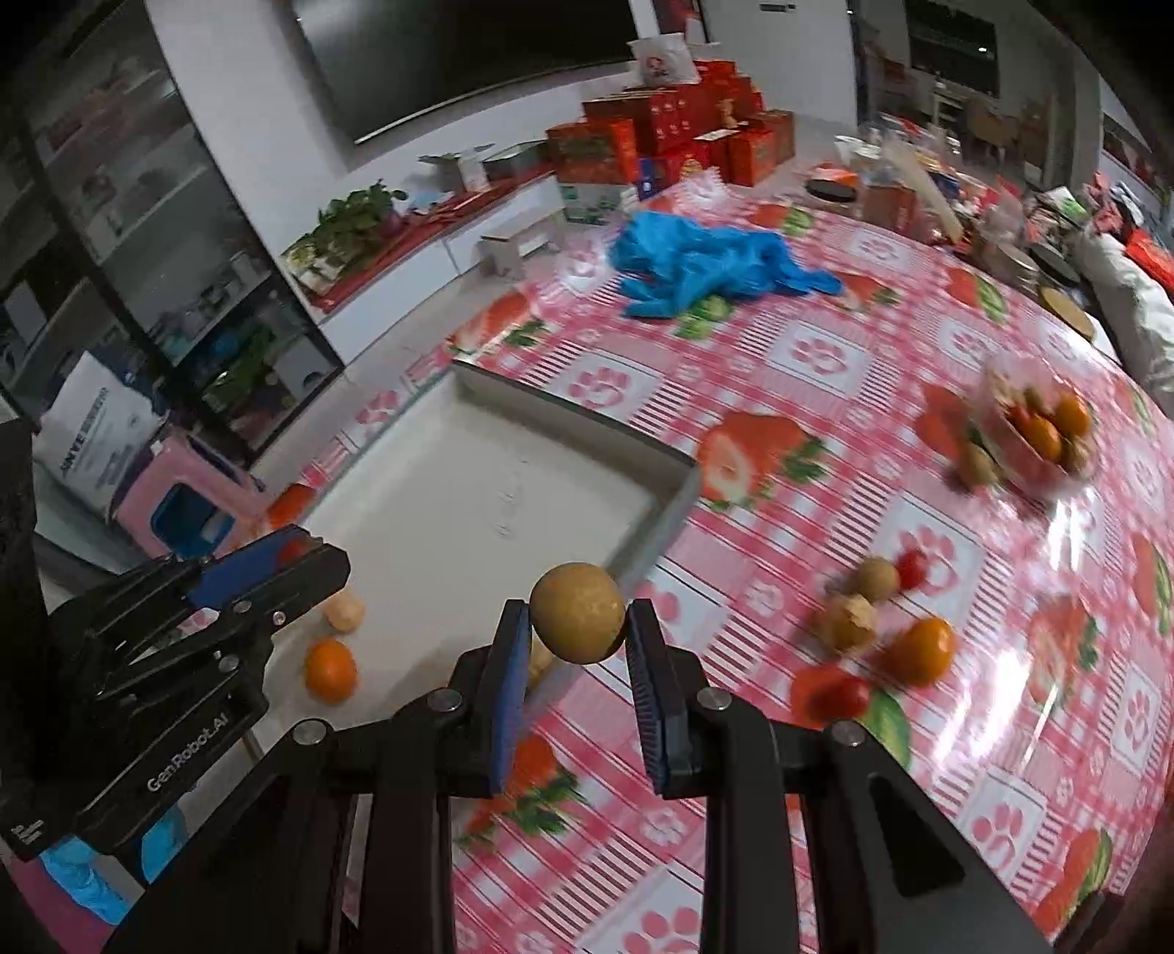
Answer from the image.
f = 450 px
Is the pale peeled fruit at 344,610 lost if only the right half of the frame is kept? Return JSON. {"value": "yes"}
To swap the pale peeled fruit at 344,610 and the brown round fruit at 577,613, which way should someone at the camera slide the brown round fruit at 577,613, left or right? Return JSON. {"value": "left"}
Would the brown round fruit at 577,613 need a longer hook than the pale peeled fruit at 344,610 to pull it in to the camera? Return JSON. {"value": "no"}
